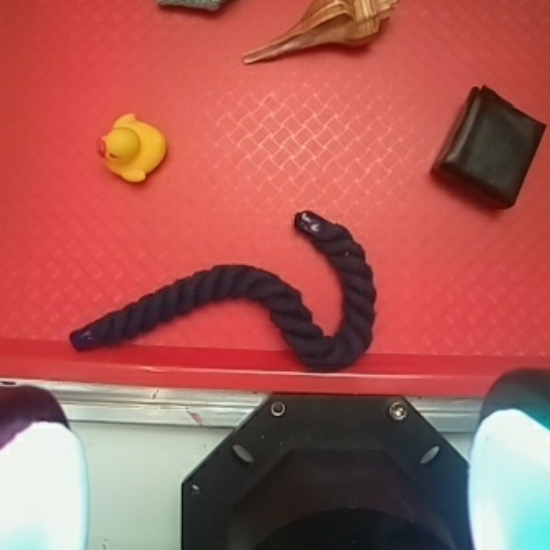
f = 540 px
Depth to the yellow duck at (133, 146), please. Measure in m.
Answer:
0.28 m.
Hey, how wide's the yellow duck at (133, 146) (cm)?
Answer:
3 cm.
